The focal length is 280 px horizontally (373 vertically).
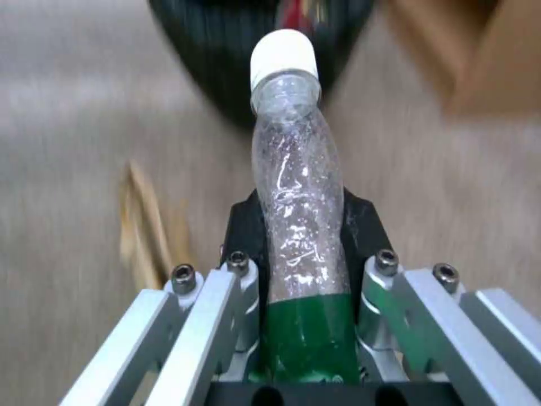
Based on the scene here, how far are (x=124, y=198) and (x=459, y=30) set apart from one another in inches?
28.68

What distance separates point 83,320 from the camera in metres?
0.29

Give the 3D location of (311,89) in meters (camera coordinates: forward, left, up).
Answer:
(0.128, -0.019, 0.040)

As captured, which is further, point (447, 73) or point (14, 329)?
point (447, 73)

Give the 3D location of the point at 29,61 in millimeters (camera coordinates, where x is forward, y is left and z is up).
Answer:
(502, 446, 197)

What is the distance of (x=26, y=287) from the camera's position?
0.998 ft

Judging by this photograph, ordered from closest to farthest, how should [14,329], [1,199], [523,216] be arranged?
[14,329] → [1,199] → [523,216]

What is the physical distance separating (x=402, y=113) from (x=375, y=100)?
0.185 feet

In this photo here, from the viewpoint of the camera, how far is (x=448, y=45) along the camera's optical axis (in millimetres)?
568

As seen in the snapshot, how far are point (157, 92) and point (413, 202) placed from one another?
46.4cm

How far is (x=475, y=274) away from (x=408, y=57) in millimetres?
427

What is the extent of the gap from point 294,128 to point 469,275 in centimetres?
38.0

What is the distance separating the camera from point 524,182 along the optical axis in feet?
1.59

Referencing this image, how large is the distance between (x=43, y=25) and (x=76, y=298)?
20.05 inches

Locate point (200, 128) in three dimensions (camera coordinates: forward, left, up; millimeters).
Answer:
(463, 118, 96)

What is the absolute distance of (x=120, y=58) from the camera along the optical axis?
53.8 centimetres

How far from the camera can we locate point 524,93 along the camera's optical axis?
0.52 m

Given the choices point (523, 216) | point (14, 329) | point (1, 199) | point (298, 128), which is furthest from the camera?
point (523, 216)

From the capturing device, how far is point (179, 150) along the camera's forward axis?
43.3cm

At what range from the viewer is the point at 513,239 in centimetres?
41.7

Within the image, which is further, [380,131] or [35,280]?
[380,131]

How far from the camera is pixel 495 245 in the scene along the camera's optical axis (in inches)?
16.02

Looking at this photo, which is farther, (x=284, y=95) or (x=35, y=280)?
(x=35, y=280)
